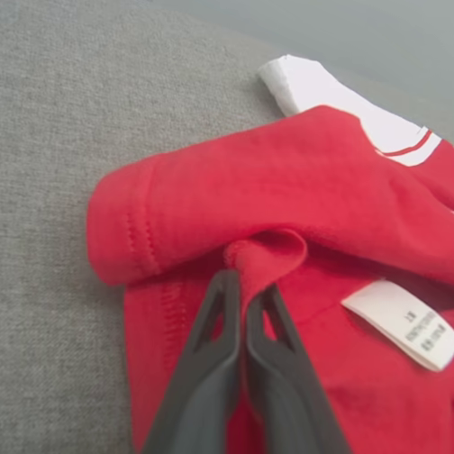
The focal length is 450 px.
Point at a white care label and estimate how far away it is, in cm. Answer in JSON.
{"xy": [384, 303], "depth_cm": 12.9}
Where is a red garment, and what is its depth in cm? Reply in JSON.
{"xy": [276, 202], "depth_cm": 12.0}
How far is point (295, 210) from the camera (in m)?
0.12
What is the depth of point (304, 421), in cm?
6.5
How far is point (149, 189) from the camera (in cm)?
12.0
